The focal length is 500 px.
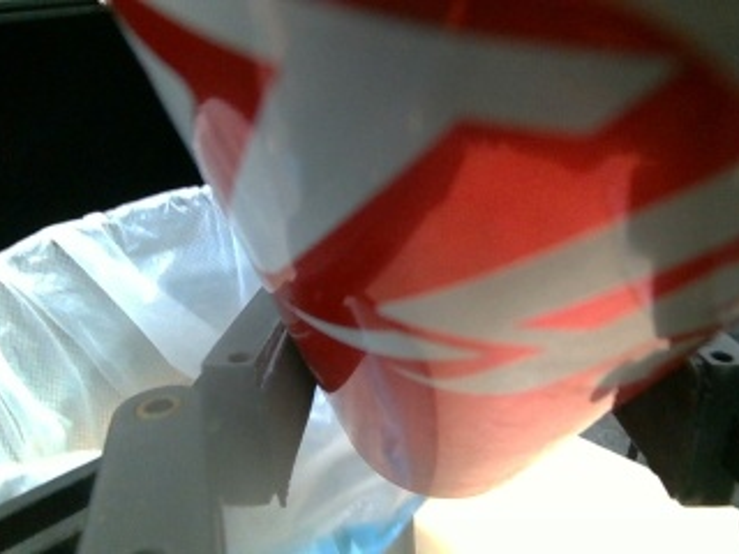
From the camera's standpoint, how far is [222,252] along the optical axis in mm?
351

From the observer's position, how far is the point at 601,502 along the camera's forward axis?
38.8 cm

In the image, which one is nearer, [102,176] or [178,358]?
[178,358]

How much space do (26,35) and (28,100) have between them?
0.096 meters

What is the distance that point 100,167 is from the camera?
3.103 feet

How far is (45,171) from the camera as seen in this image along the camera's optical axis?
89.8 centimetres

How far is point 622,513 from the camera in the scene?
377mm

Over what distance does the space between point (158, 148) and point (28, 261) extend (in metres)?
0.773

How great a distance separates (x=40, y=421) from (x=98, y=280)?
8.4 centimetres

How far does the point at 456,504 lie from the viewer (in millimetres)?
408

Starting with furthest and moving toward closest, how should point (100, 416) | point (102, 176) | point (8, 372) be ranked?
point (102, 176) > point (100, 416) > point (8, 372)

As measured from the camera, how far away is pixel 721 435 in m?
0.068

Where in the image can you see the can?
(499, 231)

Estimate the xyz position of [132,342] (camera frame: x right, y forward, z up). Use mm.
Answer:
(-152, 337, -43)

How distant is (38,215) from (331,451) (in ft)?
3.109

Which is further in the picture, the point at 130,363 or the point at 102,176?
the point at 102,176

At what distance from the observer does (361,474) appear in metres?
0.177

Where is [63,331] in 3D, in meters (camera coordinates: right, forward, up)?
(-0.177, 0.305, -0.032)
